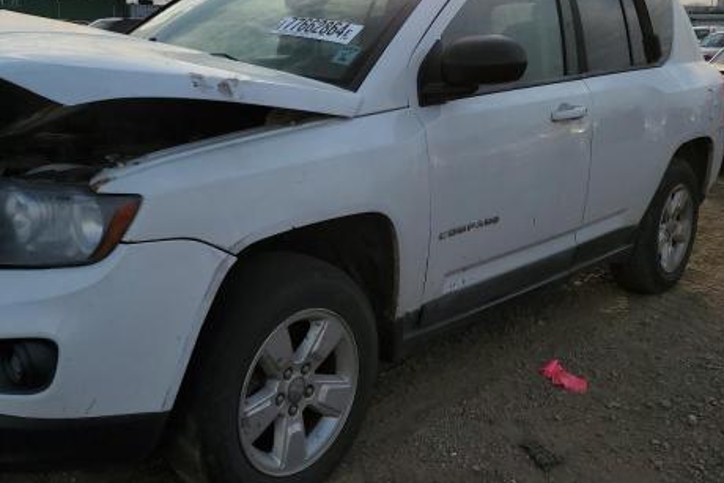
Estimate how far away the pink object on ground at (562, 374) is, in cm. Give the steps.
Endpoints: (544, 364), (583, 392)
Actual span ≈ 20.9 cm
Apparent span = √((583 - 544)² + (392 - 364)²) = 48 px
Focal length ≈ 810 px
Depth = focal length × actual span / apparent span = 810 × 20.9 / 48 = 352.7 cm
